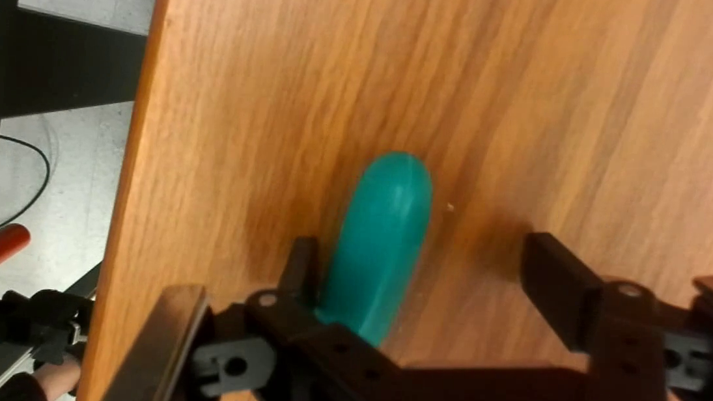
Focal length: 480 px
| the dark teal-green oblong plush toy at pixel (385, 226) ↔ point (68, 60) distance (cm) | 23.9 |
| range to point (68, 60) (cm) | 27.6 |
| the dark teal-green oblong plush toy at pixel (385, 226) depth from viewpoint (cm) | 14.3 |
| range delta point (138, 6) minus point (168, 272) (cm) | 80.0 |
| closest to lens, point (600, 82) or point (653, 359) | point (653, 359) |
| range point (23, 212) to point (178, 153) (cm) | 117.3 |
| depth of point (178, 153) (cm) | 15.2 |
